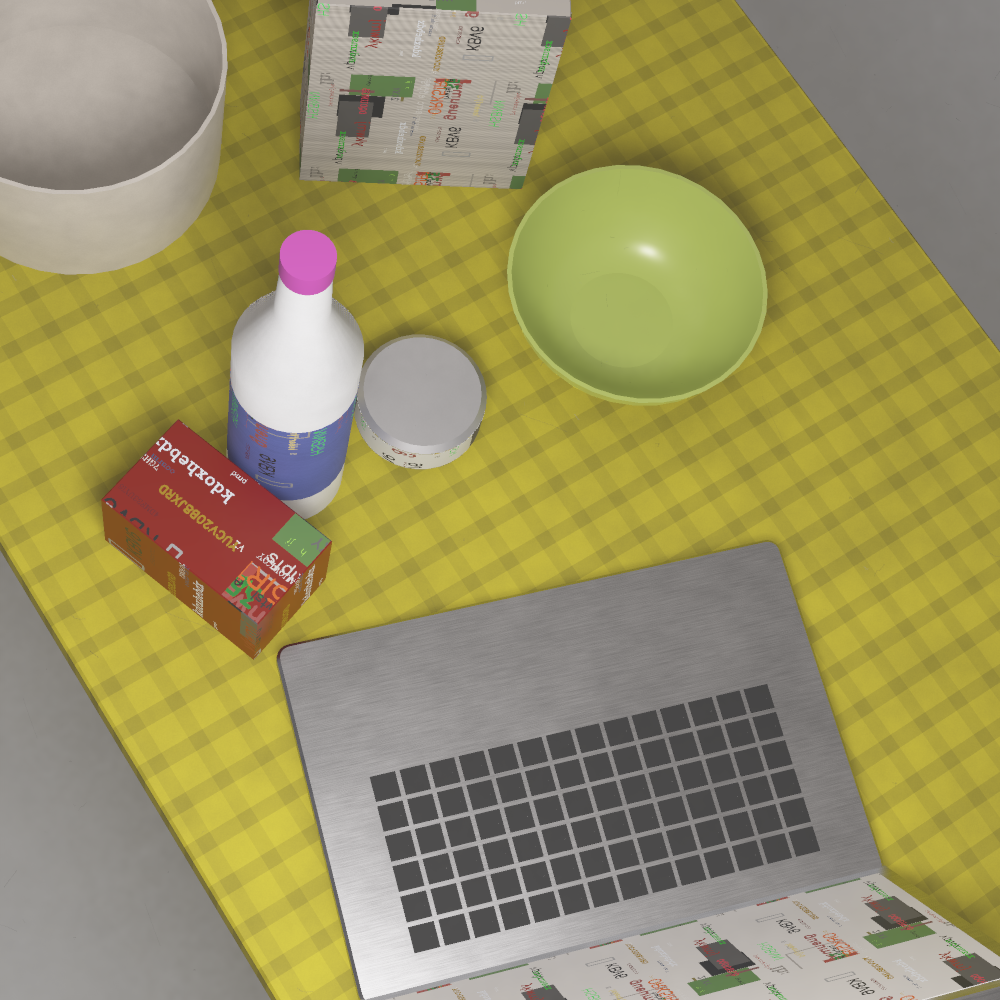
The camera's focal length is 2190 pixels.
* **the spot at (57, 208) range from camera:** 1.36 meters
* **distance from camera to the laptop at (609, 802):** 1.36 meters
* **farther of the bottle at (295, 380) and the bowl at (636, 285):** the bowl
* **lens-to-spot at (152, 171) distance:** 1.36 meters
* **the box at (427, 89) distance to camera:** 1.40 meters
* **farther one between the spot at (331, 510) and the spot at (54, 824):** the spot at (54, 824)
